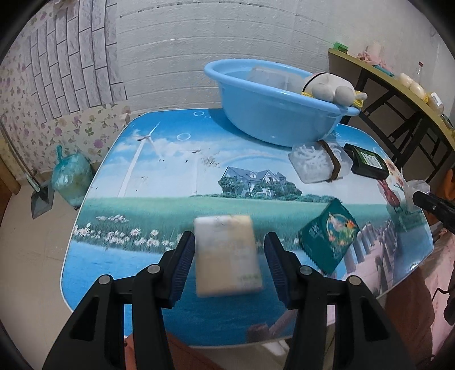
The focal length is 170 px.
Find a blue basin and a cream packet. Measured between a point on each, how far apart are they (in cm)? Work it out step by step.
Blue basin: at (270, 119), depth ≈ 19.9 cm
Cream packet: at (227, 256), depth ≈ 10.2 cm
Difference across the image ≈ 13.8 cm
Depth difference = 19.9 − 10.2 = 9.7 cm
Total distance = √(difference across the image² + depth difference²) = √(13.8² + 9.7²) = 16.9 cm
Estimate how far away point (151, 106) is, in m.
0.667
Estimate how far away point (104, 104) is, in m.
0.591
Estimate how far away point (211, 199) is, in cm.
17.9
